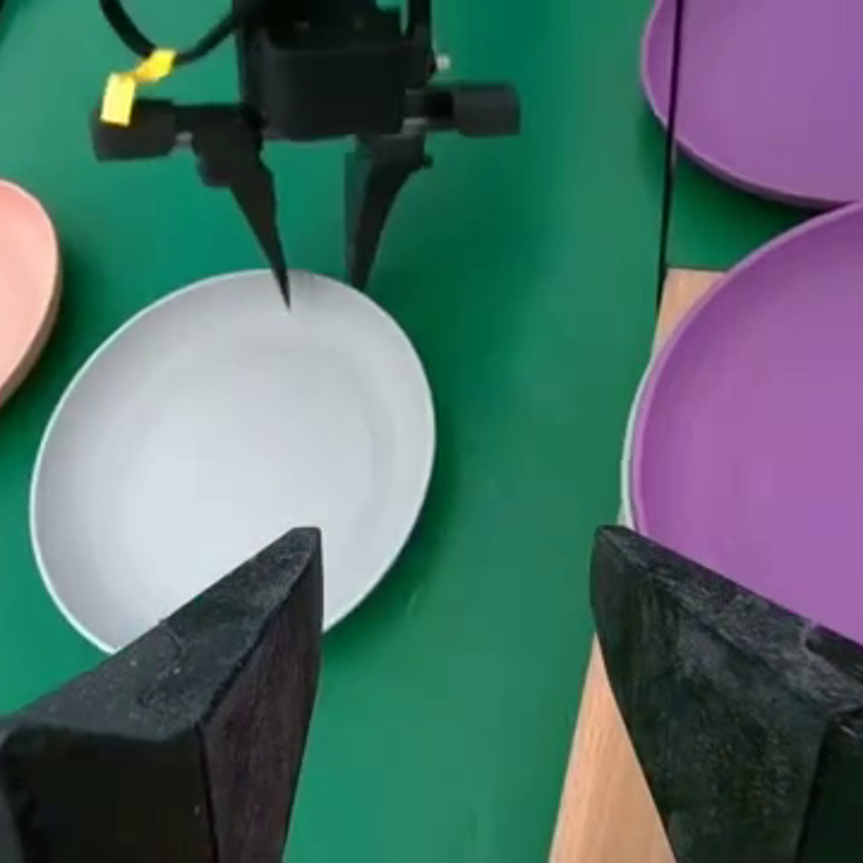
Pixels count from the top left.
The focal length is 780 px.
Measuring sideways from the white plate at pixel 238,430, which edge of the frame, right or left, could a ruler reach in the shortest distance?
Left.
Which of the image's two halves, right or left, should you print if you want the white plate at pixel 238,430 out of the print?
Right.
